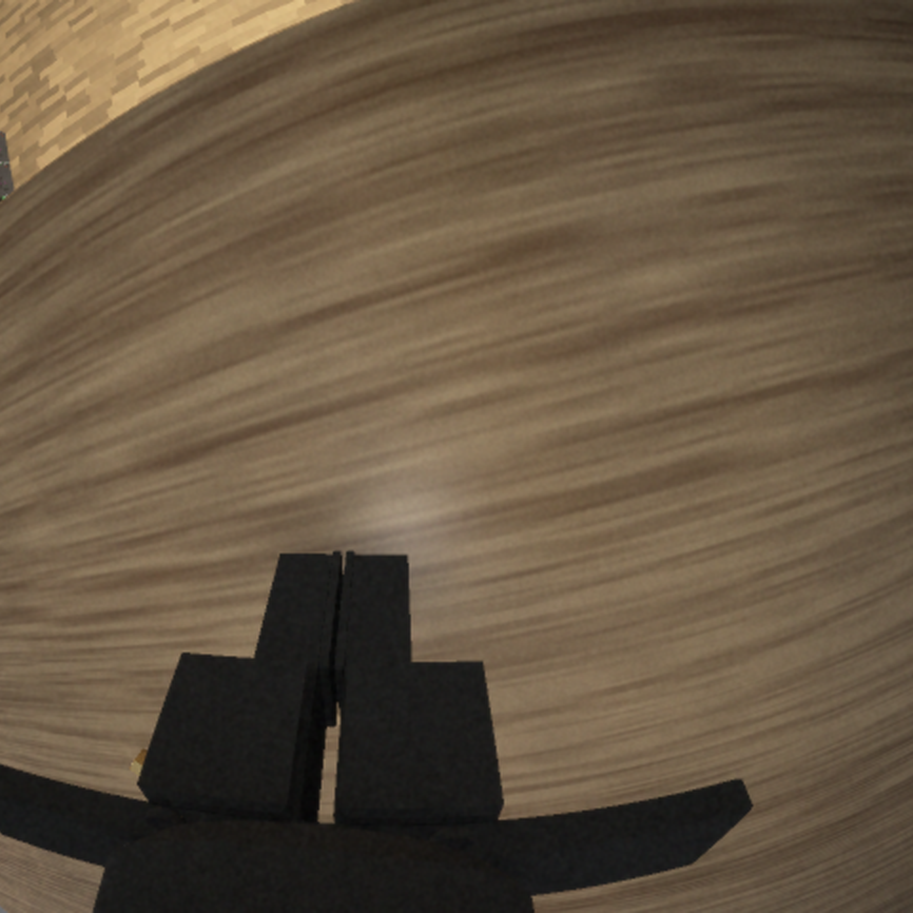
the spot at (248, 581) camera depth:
12.8 cm.
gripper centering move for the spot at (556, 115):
Right 4.2 cm, up 9.7 cm.
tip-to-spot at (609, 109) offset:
Right 5.2 cm, up 9.9 cm, forward 1.7 cm.
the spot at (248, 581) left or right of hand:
Left.
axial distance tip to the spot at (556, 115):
1.9 cm.
